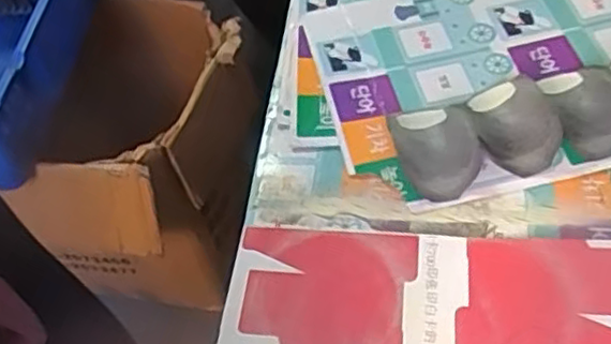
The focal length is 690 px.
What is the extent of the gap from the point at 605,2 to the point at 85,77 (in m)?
1.045

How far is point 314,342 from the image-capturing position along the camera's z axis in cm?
75.3

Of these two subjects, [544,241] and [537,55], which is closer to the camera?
[544,241]

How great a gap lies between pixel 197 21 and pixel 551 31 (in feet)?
2.376

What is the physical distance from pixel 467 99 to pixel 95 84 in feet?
2.915

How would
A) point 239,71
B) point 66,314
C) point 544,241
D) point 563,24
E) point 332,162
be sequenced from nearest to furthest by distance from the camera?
point 66,314 → point 544,241 → point 332,162 → point 563,24 → point 239,71

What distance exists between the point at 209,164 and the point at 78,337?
3.572 ft

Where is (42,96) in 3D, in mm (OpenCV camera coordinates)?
(-457, -130, 1204)

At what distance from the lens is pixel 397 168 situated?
0.877 metres

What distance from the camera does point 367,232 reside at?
2.756 ft

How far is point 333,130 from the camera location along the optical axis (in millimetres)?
939

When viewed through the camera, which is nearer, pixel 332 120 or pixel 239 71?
pixel 332 120

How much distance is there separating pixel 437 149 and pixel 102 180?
0.594m

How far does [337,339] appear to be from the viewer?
753mm

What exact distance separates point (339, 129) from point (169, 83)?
65.3cm

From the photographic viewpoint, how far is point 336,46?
3.421 feet

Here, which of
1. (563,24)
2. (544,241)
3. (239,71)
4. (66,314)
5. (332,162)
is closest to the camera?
(66,314)

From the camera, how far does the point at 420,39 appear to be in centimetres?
104.1

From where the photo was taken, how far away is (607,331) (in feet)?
2.394

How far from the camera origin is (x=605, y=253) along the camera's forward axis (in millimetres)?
789

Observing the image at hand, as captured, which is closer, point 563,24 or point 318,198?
point 318,198

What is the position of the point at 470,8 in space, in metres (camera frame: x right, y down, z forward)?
(0.255, -0.254, 1.068)

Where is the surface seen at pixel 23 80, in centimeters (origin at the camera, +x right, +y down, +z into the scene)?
(-46.9, -15.1, 115.1)
